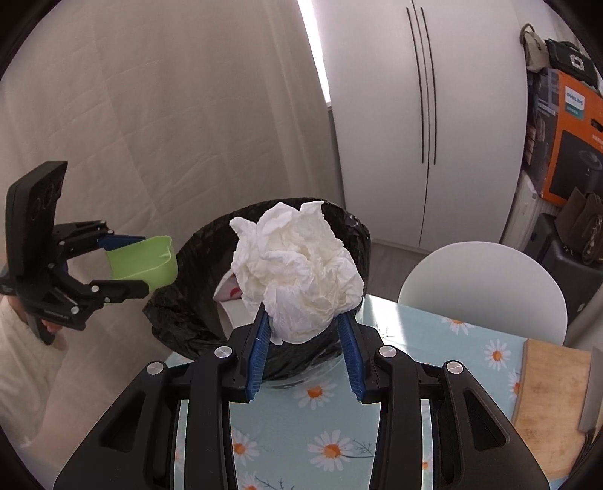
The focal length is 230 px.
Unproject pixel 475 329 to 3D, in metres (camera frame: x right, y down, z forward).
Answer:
(0.290, 0.131, 0.287)

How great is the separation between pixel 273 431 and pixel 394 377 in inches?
11.66

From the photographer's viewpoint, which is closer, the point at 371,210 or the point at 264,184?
the point at 264,184

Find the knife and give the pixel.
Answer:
[590,392]

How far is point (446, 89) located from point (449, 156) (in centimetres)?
32.9

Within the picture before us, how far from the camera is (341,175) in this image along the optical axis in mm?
1364

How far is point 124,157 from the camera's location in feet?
1.26

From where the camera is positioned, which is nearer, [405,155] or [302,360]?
[302,360]

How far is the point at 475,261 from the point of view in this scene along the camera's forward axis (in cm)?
33.8

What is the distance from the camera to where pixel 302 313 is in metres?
0.09

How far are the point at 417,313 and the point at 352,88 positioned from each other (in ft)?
3.46

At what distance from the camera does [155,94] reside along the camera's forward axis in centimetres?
38.8

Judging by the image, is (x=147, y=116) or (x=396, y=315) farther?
(x=147, y=116)

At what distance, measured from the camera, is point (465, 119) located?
0.70m

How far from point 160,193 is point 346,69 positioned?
98.6 centimetres

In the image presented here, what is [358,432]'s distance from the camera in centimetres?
23.2

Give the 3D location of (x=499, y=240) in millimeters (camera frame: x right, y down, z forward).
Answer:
(1116, -56, 941)

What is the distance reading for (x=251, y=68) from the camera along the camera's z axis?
0.59 metres
